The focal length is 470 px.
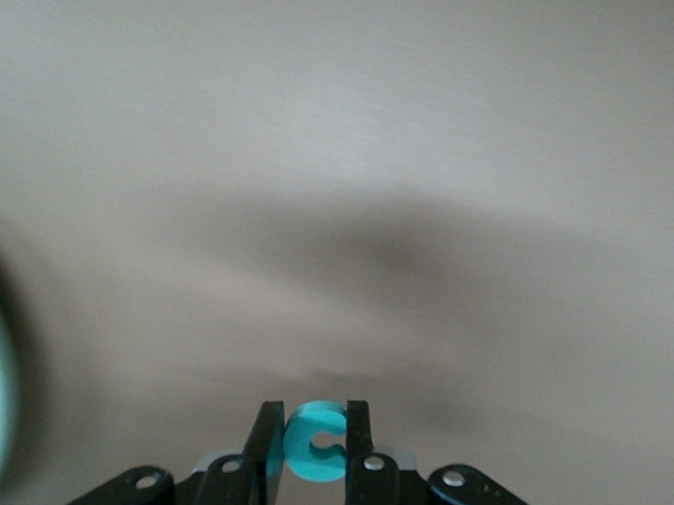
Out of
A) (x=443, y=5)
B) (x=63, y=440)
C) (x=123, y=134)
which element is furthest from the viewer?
(x=63, y=440)

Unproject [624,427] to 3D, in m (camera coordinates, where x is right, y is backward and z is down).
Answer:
(0.122, -0.195, 0.075)

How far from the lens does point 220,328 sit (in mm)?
207

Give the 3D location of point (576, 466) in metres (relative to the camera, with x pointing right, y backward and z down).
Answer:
(0.104, -0.199, 0.093)

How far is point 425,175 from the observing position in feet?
0.619

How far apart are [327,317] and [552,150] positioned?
11.4 centimetres

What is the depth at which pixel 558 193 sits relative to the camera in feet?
0.605

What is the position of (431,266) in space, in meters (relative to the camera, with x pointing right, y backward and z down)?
(0.040, -0.194, 0.006)

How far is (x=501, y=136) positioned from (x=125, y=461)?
0.223 m

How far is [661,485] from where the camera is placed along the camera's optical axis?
197 mm

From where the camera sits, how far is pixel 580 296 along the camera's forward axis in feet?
0.621

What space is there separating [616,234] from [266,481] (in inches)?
6.30

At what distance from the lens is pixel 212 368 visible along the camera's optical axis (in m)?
0.210

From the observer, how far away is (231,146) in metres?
0.195

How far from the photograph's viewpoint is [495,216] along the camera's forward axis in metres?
0.188

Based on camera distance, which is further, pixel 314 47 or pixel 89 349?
pixel 89 349

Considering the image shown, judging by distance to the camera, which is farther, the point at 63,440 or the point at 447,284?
the point at 63,440

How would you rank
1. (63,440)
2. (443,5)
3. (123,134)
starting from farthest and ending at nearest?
(63,440)
(123,134)
(443,5)

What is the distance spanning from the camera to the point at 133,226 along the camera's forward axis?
20.4cm

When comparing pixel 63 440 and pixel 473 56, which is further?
pixel 63 440

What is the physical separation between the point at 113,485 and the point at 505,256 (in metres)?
0.155

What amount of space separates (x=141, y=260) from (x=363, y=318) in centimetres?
10.1

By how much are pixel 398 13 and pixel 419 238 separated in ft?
0.292
